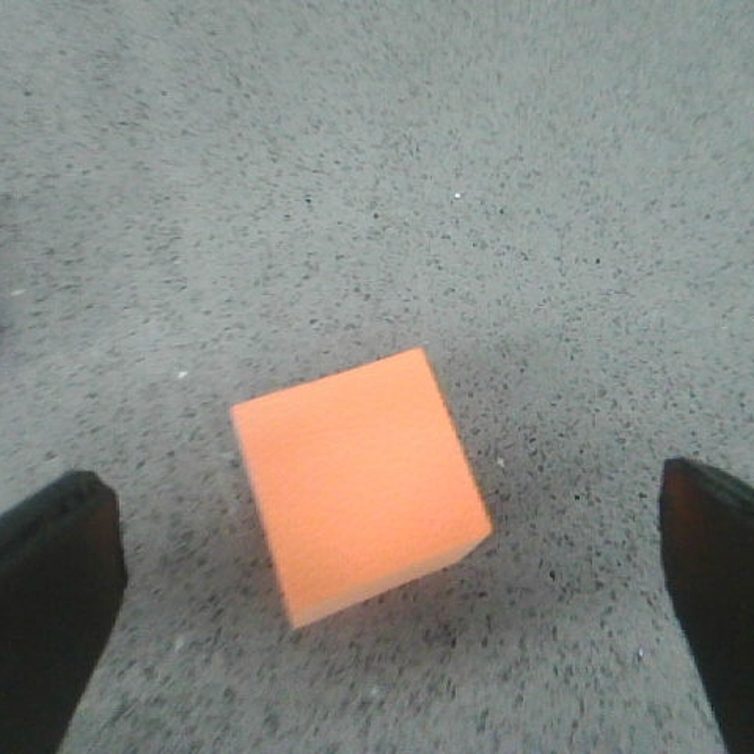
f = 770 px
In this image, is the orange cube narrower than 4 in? yes
